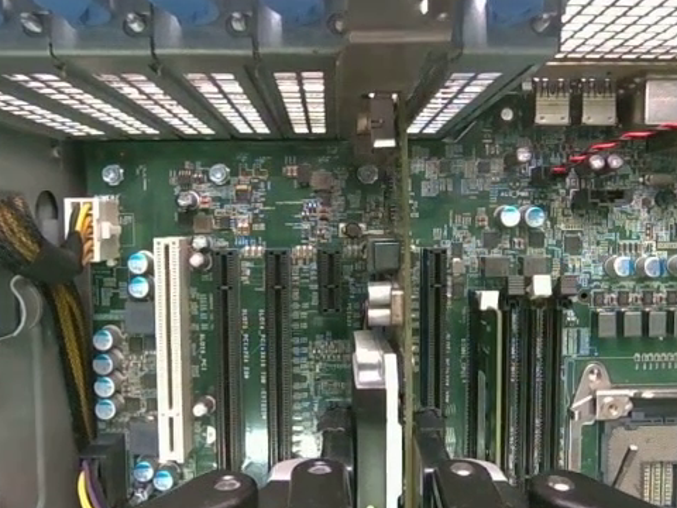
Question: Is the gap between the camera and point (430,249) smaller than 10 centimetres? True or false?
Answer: False.

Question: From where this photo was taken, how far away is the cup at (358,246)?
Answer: I can't spot any cup.

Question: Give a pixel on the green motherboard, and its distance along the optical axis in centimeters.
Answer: (577,205), 22.1 centimetres

